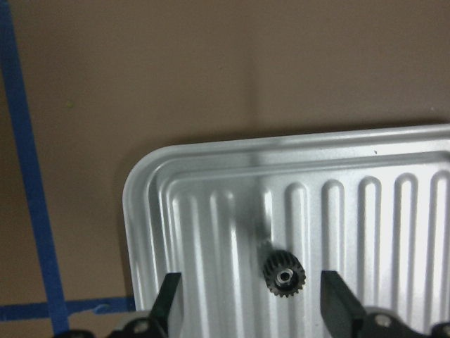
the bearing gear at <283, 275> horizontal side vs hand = right
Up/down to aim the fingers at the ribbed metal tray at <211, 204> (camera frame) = up
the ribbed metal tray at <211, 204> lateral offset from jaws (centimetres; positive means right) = -2
